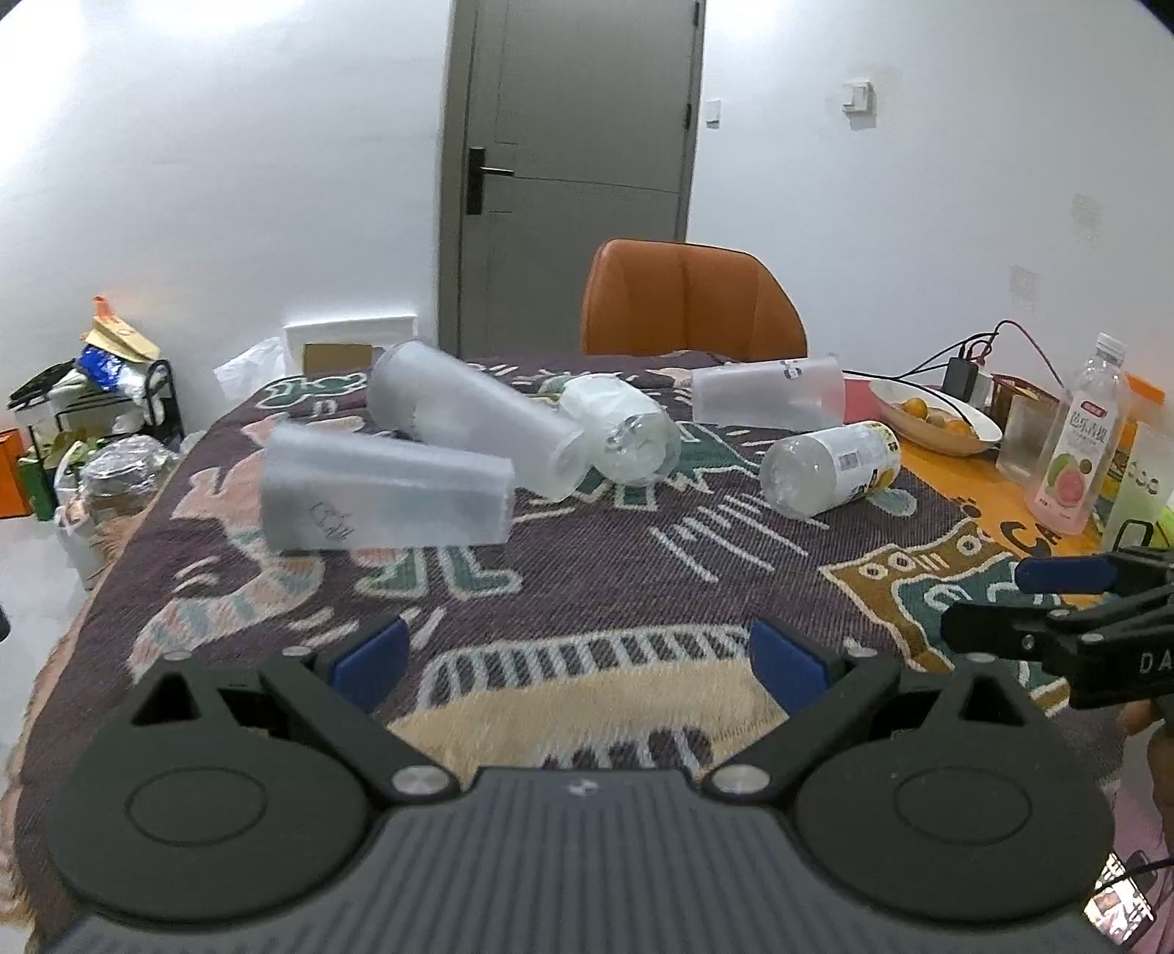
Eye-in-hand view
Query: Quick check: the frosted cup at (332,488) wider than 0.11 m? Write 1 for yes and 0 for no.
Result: 0
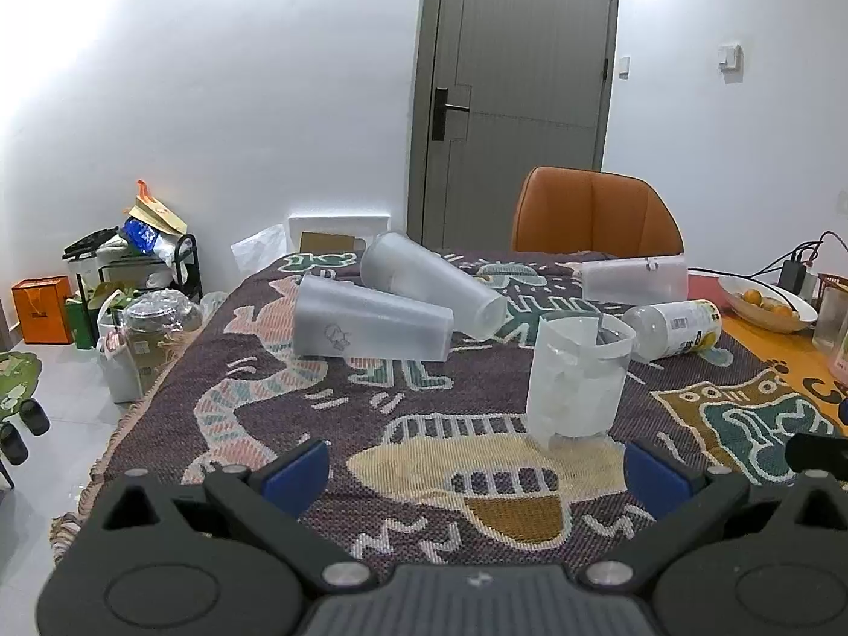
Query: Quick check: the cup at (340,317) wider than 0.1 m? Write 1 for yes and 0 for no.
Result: 0
